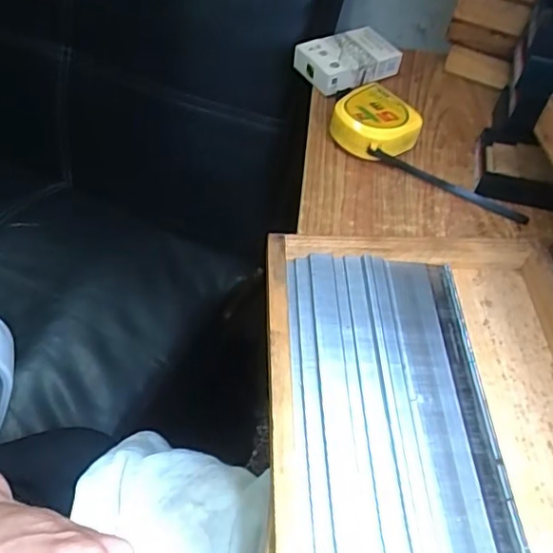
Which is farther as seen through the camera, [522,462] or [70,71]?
[70,71]

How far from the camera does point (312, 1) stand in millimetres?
664

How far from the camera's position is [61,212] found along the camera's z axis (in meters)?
0.885

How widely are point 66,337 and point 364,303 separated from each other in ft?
1.698

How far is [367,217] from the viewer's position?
0.432 metres

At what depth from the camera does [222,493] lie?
424 millimetres

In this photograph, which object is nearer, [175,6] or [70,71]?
[175,6]

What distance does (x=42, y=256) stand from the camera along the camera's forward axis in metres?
0.821

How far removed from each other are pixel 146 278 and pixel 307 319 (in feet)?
1.703

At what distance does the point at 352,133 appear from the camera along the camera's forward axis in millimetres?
445

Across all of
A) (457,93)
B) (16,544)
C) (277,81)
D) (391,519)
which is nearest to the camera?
(16,544)

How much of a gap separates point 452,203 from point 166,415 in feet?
1.526

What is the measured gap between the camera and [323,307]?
0.359 m

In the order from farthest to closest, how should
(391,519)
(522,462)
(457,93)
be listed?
(457,93)
(522,462)
(391,519)

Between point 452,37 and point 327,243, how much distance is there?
28.6 centimetres

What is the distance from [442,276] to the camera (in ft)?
1.287

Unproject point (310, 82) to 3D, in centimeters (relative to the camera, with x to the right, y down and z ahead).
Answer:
(3.2, -18.6, 52.7)

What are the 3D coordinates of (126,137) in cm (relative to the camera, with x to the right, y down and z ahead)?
(-25.2, -23.4, 92.6)

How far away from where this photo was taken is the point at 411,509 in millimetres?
285

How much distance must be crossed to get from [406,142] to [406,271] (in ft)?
0.419

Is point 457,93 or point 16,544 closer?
point 16,544

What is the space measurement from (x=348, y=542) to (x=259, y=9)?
2.040 ft

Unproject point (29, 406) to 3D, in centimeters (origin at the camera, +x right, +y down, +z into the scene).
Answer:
(-30.9, 16.3, 68.9)
